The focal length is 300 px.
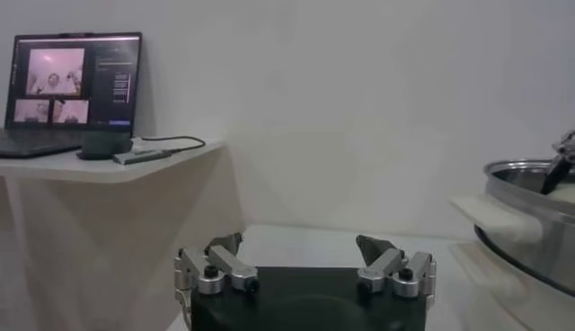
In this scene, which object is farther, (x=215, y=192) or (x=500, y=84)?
(x=215, y=192)

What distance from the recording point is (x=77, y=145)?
546 mm

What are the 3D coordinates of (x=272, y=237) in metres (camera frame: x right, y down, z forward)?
(-0.036, 0.156, 0.652)

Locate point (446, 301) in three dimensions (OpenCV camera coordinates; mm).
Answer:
(241, 206, 449)

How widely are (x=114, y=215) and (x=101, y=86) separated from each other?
0.344m

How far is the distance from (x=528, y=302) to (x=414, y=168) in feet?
1.295

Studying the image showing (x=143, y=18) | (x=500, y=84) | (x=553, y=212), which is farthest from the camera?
(x=143, y=18)

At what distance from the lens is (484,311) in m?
0.345

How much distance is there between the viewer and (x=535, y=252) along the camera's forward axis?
262 millimetres

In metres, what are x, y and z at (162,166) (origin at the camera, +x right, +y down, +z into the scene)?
(-0.200, 0.000, 0.465)

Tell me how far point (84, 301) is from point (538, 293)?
1.085 meters

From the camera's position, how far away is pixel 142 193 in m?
0.785

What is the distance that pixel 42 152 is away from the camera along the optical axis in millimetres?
484

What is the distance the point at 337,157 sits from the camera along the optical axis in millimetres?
672

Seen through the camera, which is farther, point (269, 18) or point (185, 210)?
point (185, 210)

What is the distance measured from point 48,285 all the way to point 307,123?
94.0 cm

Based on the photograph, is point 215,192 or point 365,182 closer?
point 365,182

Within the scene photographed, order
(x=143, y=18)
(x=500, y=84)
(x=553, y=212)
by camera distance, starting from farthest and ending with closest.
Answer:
(x=143, y=18), (x=500, y=84), (x=553, y=212)

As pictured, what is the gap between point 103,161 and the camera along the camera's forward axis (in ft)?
1.498

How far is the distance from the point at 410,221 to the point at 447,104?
0.264 metres

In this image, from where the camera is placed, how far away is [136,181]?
779 millimetres

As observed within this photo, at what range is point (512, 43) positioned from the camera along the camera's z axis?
57.7 cm

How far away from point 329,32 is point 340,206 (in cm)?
38.5
